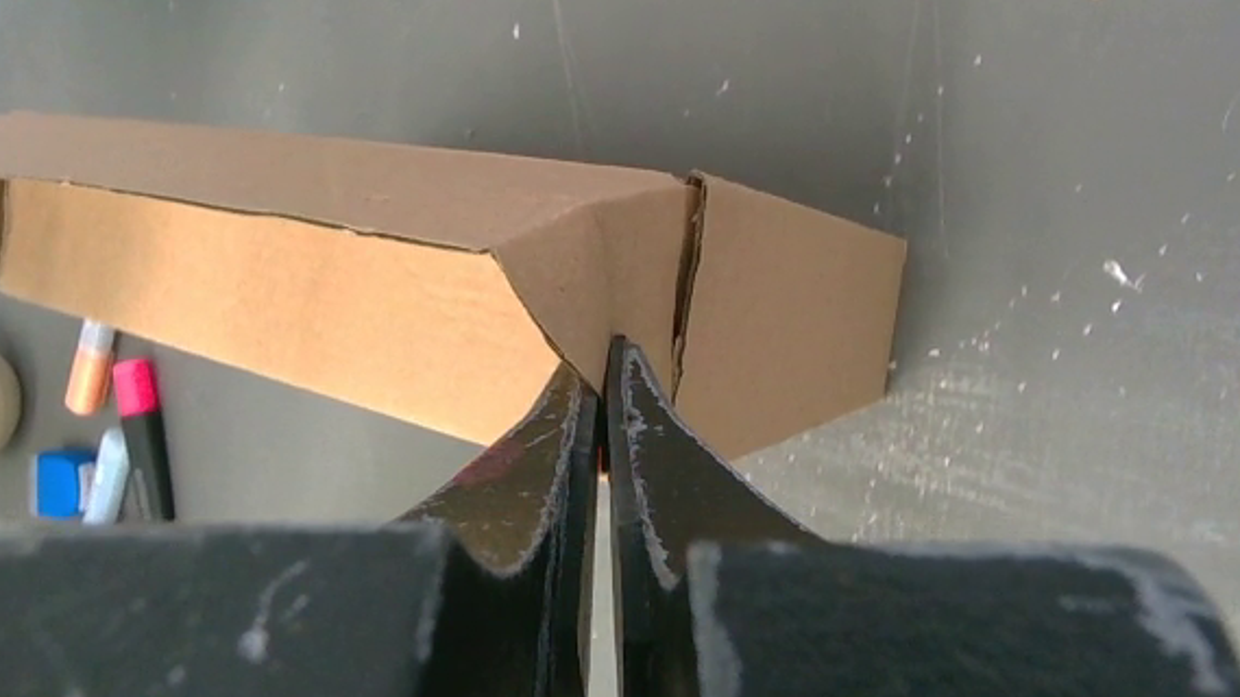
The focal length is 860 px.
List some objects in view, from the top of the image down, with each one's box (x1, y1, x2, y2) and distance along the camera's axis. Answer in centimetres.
orange marker: [65, 320, 116, 416], 55.3 cm
black marker with pink cap: [113, 359, 174, 521], 52.7 cm
blue block: [35, 449, 96, 518], 56.0 cm

